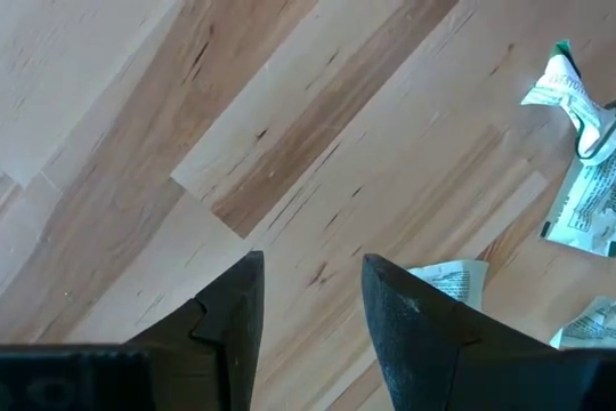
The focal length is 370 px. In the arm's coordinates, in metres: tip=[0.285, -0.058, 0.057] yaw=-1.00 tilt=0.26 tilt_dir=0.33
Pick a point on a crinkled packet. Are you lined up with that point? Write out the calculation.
Crinkled packet: pixel (602, 123)
Going straight down, the gripper lands at: (299, 238)
Gap right in the picture ~ 0.125 m
Gap up in the picture ~ 0.049 m
Picture right, in the arm's axes = (cos(yaw), sin(yaw)) = (cos(-1.00), sin(-1.00)) = (0.540, -0.841)
Picture up, in the arm's axes = (-sin(yaw), cos(yaw)) = (0.841, 0.540)
Move = gap right * picture right + gap up * picture up = 0.125 * (0.540, -0.841) + 0.049 * (0.841, 0.540) = (0.109, -0.079) m
Goal = tip + move = (0.285, -0.058) + (0.109, -0.079) = (0.394, -0.137) m
Distance to move = sqrt(0.109**2 + (-0.079)**2) = 0.135 m
Lined up (within 0.02 m)? 0.135 >= 0.02, so no
